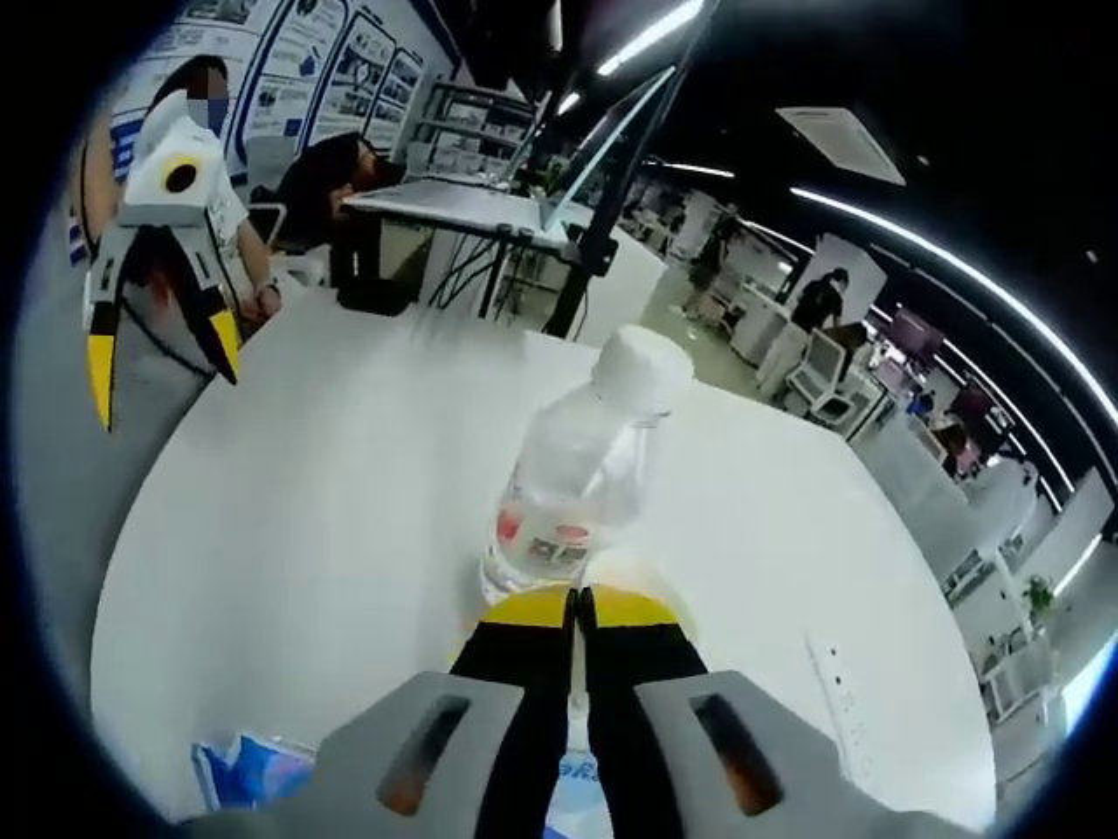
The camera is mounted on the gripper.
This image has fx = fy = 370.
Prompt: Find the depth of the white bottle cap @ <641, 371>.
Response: Estimated at 4.6 inches.

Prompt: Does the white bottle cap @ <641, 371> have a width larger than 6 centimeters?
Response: No

